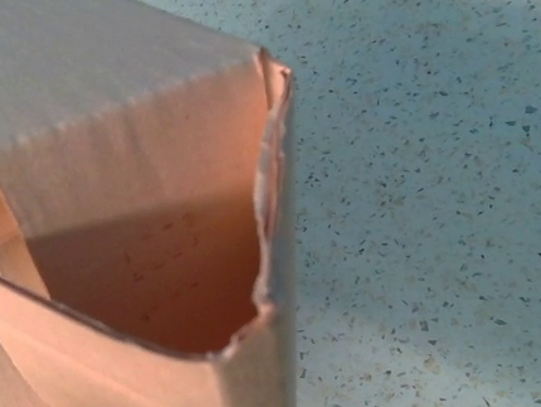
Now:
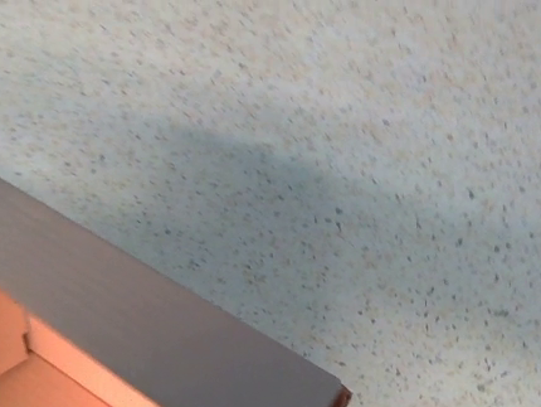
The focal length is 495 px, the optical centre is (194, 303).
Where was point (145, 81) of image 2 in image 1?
out of view
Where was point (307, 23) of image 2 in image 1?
out of view
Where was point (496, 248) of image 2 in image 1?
out of view
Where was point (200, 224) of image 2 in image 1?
[328, 130]
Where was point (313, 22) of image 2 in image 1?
out of view
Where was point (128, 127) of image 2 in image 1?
[258, 16]
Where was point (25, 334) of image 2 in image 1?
hidden
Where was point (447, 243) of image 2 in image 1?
out of view
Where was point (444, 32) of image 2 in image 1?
out of view
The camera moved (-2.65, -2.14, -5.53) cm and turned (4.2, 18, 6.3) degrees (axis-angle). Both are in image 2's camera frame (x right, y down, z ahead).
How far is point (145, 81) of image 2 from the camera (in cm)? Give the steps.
In image 1: out of view, so can't triangulate
Estimated depth ≈ 36.7 cm
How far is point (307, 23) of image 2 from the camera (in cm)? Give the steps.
In image 1: out of view, so can't triangulate
Estimated depth ≈ 35.4 cm
